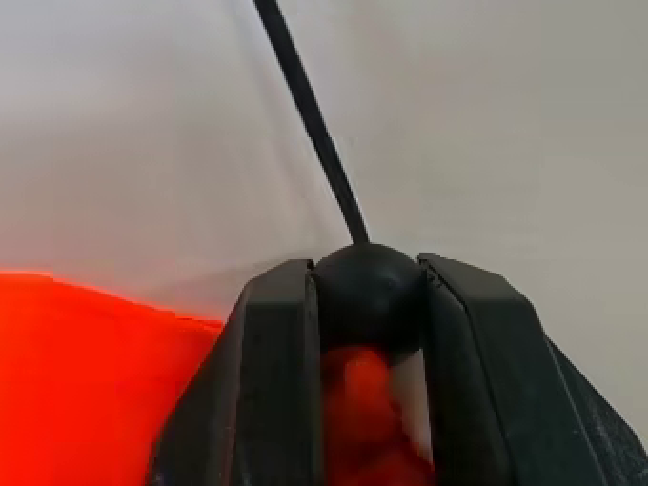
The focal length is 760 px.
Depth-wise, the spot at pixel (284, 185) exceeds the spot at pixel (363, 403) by 25 mm.
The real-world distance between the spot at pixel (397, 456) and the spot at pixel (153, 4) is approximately 83 mm.
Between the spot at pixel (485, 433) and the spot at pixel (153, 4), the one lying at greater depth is the spot at pixel (153, 4).
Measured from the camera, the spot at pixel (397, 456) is 89 mm away.
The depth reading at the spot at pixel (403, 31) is 125 mm.
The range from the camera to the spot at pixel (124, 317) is 106 mm.
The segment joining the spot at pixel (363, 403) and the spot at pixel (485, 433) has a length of 26 mm.
